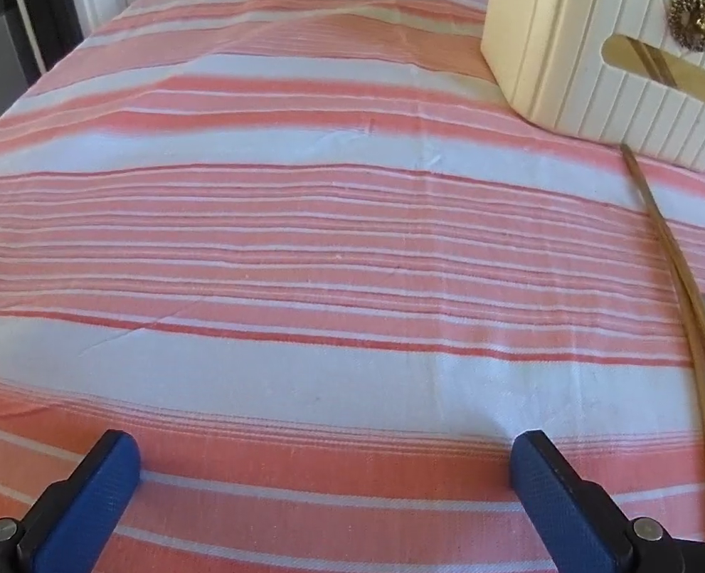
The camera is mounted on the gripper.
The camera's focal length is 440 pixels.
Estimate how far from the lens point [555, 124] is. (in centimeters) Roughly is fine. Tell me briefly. The z-distance from the camera to point [555, 124] is 21 centimeters.
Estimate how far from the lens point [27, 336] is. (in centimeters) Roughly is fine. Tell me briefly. The z-distance from the camera to point [27, 336] is 12 centimeters.
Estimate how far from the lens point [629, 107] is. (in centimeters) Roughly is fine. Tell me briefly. The z-distance from the camera to point [629, 107] is 19 centimeters.
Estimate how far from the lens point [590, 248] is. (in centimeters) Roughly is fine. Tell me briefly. The z-distance from the camera to point [590, 248] is 16 centimeters.
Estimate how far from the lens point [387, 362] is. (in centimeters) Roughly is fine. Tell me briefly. The z-distance from the camera to point [387, 362] is 12 centimeters.
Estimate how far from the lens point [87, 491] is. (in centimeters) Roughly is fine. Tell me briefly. The z-distance from the camera to point [87, 491] is 7 centimeters.
